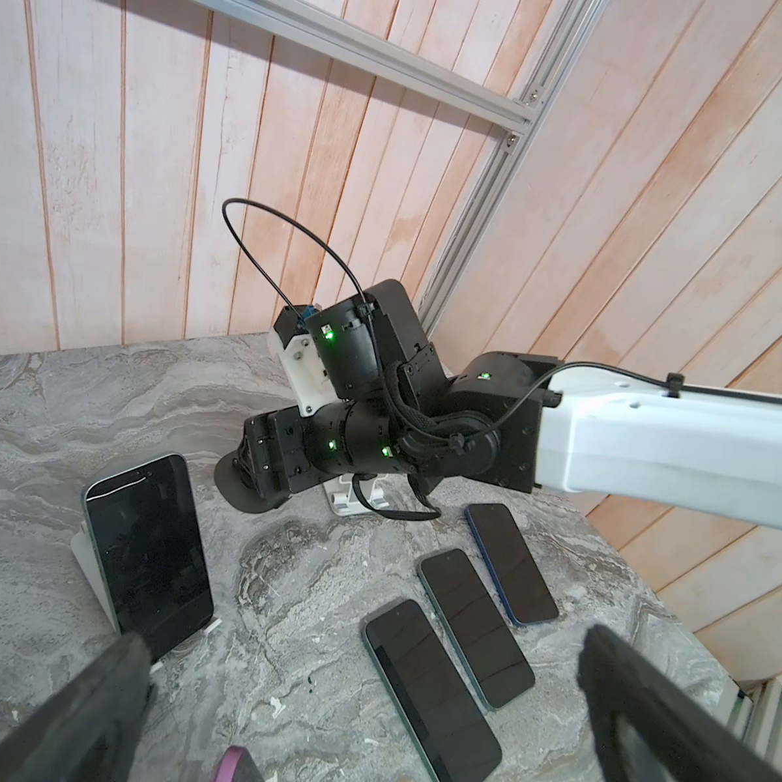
Query: How far off are the gripper fingertips from the black-screened phone at pixel <146, 549>?
1) 14.7 cm
2) 99.8 cm
3) 52.7 cm
4) 27.8 cm
Result: 4
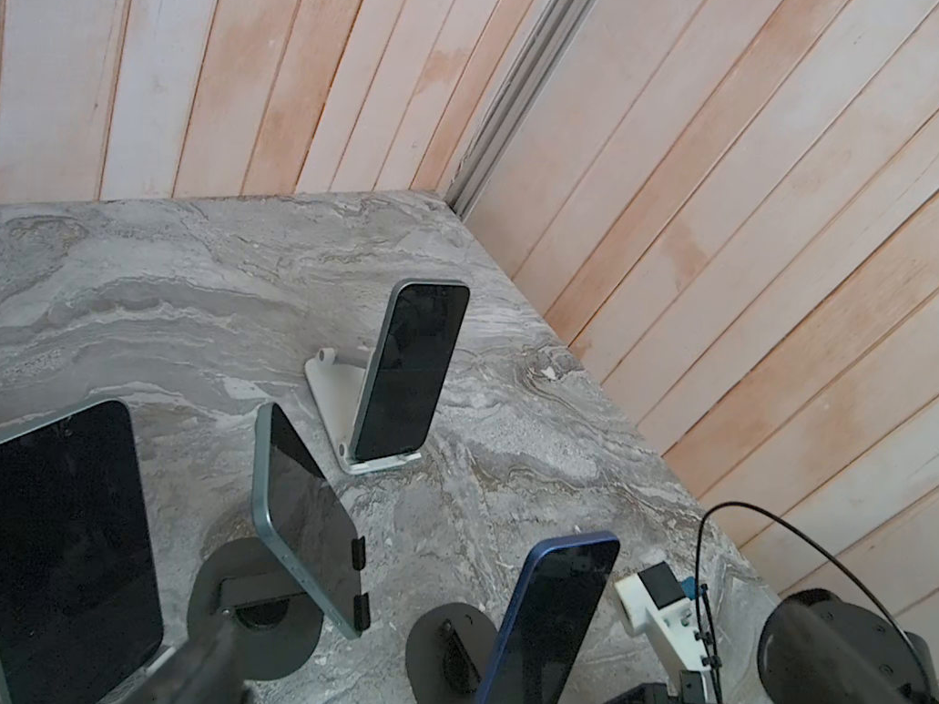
Query: How far off are the gripper fingertips from the pale-green phone at pixel <54, 563>?
1) 28.1 cm
2) 17.4 cm
3) 10.7 cm
4) 6.6 cm
Result: 1
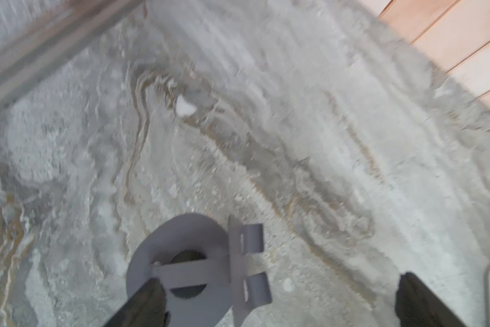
Query: How far off are the gripper fingertips from the empty grey stand at pixel <186, 275>?
1) 5.4 cm
2) 30.5 cm
3) 9.6 cm
4) 17.1 cm
Result: 4
